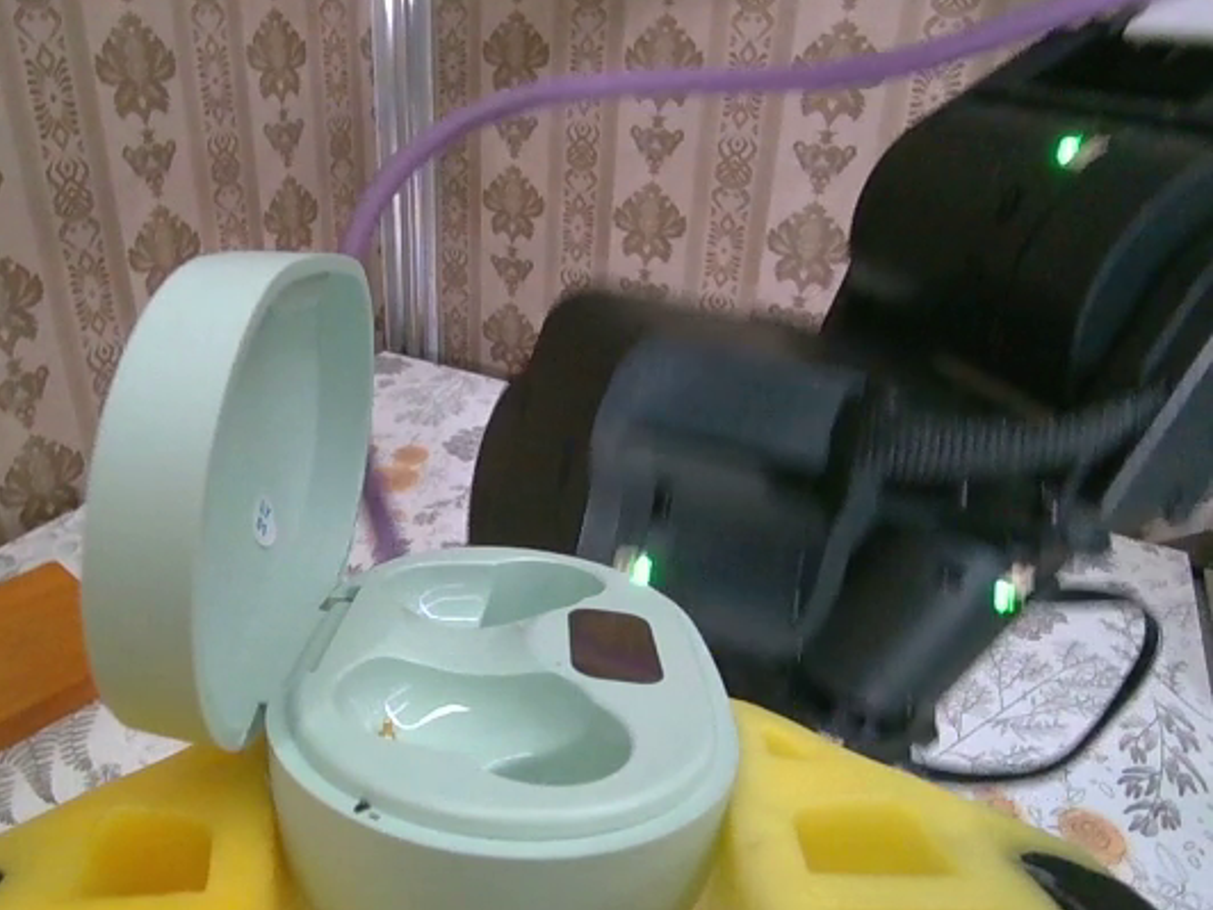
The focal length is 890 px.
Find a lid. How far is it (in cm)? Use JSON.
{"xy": [192, 502], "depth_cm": 5.6}
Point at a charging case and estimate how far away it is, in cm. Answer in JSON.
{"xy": [500, 733], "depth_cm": 7.4}
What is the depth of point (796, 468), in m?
0.166
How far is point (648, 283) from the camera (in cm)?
81.5
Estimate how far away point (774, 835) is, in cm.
6.4
